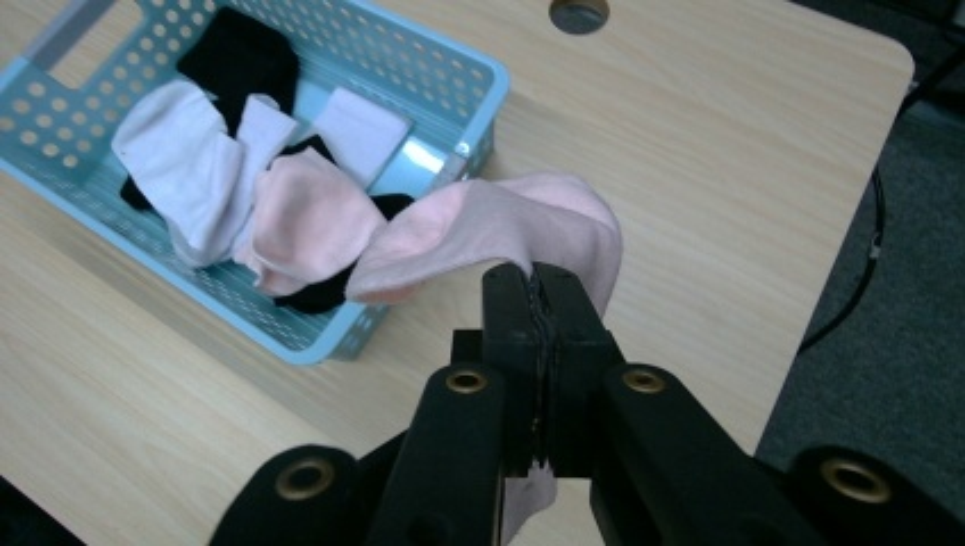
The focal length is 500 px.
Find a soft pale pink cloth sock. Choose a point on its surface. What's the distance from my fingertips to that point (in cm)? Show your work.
Where the fingertips would meet: pixel (520, 301), depth ≈ 11.2 cm
Soft pale pink cloth sock: pixel (317, 217), depth ≈ 32.8 cm
Ahead = object depth − fingertip depth = 32.8 − 11.2 = 21.6 cm
Right of the fingertips ≈ -11.8 cm
Down from the fingertips ≈ -4.3 cm
Total distance = √(ahead² + right² + down²) = √(21.6² + (-11.8)² + (-4.3)²) = 25.0 cm
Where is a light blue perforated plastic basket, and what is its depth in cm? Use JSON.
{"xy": [367, 51], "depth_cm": 35.9}
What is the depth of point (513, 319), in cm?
8.5
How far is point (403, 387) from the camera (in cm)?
32.6
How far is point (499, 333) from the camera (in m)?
0.08
